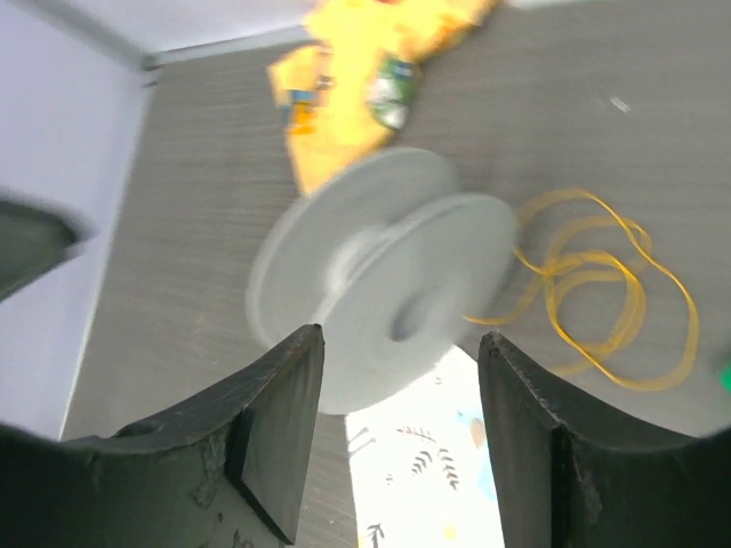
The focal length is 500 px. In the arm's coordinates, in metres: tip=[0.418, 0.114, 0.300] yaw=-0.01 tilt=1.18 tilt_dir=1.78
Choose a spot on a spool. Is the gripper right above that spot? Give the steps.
Spool: pixel (385, 256)
Where the gripper would land: (574, 379)
Error right in the image ≈ -0.067 m
Error up in the image ≈ 0.064 m
Image right, in the arm's axes = (cos(yaw), sin(yaw)) = (cos(-0.01), sin(-0.01)) = (1.000, -0.010)
Image up, in the arm's axes = (-sin(yaw), cos(yaw)) = (0.010, 1.000)
Move = error right × image right + error up × image up = -0.067 × (1.000, -0.010) + 0.064 × (0.010, 1.000) = (-0.066, 0.065) m
Target = tip + move = (0.418, 0.114) + (-0.066, 0.065) = (0.352, 0.179) m
Distance to move = √((-0.066)² + 0.065²) = 0.093 m
Lined up (within 0.02 m)? 0.093 ≥ 0.02, so no
